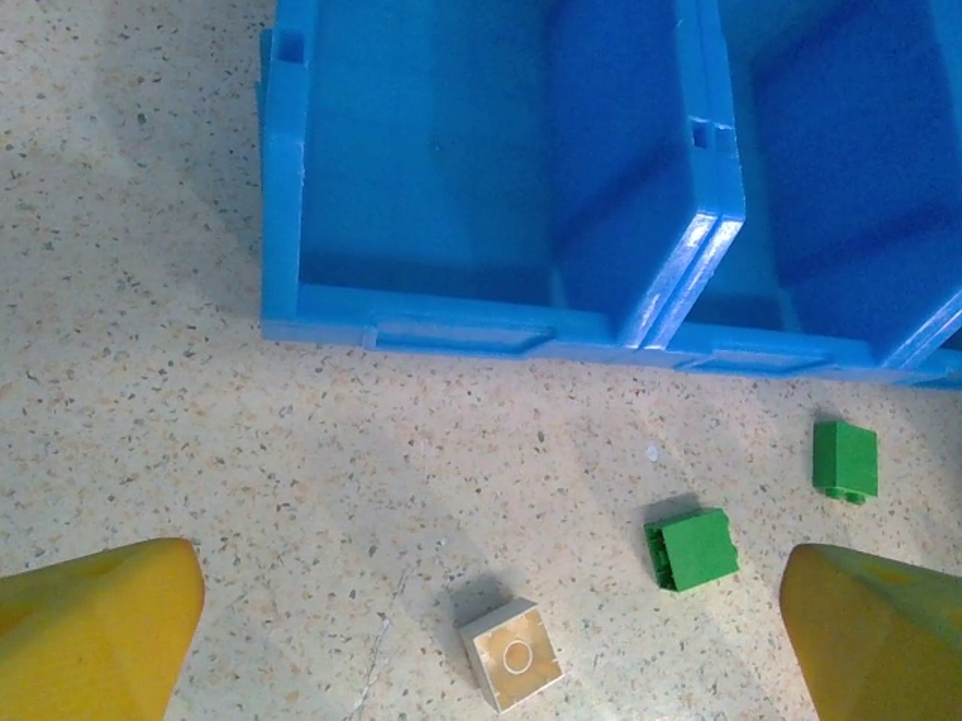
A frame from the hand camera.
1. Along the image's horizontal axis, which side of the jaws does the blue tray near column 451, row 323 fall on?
left
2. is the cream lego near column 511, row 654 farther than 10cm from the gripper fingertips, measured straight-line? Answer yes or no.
yes
